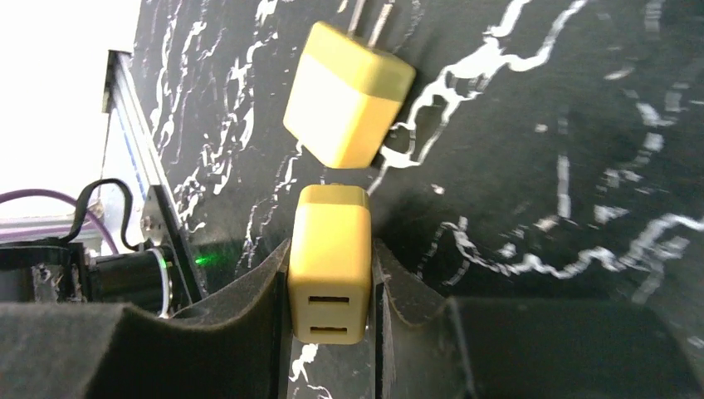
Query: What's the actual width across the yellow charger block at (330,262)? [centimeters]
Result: 2.6
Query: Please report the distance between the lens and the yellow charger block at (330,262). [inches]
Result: 4.5
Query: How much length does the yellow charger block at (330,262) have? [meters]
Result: 0.057
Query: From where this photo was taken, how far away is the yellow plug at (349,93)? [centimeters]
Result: 12.7
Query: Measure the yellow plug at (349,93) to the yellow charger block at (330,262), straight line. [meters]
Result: 0.059
